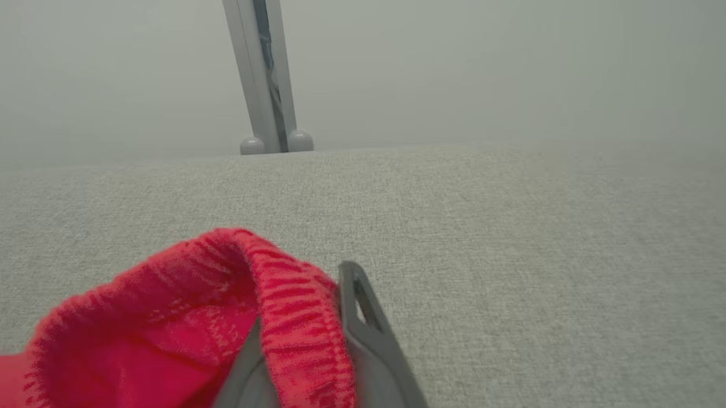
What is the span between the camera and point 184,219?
221 mm

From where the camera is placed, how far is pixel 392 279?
181mm

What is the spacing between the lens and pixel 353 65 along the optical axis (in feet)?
1.803

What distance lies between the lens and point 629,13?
528 millimetres

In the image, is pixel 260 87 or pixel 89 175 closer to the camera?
pixel 89 175

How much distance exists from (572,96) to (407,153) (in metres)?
0.405

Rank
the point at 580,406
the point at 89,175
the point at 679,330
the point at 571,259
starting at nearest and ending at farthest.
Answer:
the point at 580,406 → the point at 679,330 → the point at 571,259 → the point at 89,175

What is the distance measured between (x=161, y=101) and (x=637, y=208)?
564 millimetres

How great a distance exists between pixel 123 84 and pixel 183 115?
89 mm

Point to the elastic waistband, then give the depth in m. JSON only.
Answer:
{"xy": [300, 335], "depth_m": 0.072}

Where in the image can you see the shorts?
(141, 367)

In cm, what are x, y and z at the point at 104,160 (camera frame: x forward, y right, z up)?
(59.2, -42.0, 7.2)

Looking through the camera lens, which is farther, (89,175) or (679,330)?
(89,175)

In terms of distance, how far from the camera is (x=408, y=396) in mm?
61

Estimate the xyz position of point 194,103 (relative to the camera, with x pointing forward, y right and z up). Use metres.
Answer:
(0.552, -0.244, 0.146)

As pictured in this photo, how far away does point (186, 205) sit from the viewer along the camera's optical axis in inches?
9.24

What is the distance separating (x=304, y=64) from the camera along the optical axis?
54.6 centimetres

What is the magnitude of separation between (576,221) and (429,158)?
10.1 centimetres

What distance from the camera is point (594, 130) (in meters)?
0.620
